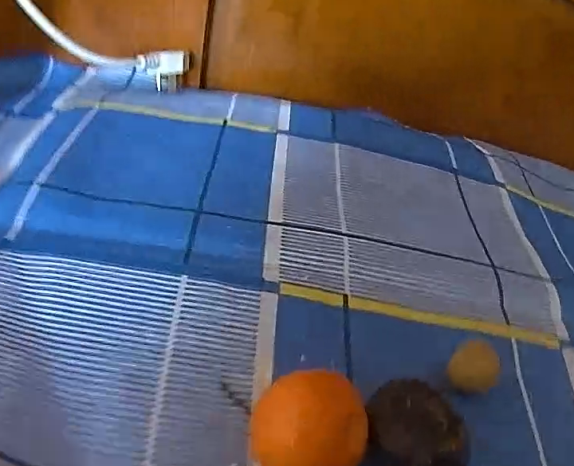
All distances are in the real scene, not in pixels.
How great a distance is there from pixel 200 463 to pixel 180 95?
298 millimetres

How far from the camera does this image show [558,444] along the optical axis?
196 millimetres

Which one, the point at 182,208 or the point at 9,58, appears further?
the point at 9,58

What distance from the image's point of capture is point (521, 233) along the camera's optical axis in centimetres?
32.6

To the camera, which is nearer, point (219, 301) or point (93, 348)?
point (93, 348)

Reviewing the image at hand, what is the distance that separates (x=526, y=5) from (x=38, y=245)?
16.17 inches

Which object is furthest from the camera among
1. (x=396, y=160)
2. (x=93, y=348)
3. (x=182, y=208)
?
(x=396, y=160)

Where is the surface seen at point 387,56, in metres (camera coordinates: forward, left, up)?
(0.404, -0.084, 0.159)

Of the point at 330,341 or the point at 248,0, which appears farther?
the point at 248,0

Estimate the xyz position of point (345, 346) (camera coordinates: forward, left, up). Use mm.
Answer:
(217, -27, -51)

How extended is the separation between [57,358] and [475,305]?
0.213 metres

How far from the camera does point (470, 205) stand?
334mm

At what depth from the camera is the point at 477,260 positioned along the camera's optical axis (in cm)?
28.6

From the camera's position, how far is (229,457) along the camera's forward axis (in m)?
0.163

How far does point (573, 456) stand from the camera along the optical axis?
7.55 inches

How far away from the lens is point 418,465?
15.6 cm

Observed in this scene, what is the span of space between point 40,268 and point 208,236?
8.6 centimetres

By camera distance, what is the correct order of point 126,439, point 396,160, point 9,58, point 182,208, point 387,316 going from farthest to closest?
point 9,58 > point 396,160 > point 182,208 > point 387,316 > point 126,439

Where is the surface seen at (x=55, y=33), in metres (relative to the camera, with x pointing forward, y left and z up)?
(0.294, 0.155, 0.148)

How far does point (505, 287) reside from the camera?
0.897 ft

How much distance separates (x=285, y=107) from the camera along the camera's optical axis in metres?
0.387

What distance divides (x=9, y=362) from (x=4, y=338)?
1.3 centimetres

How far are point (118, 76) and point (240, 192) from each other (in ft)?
0.639
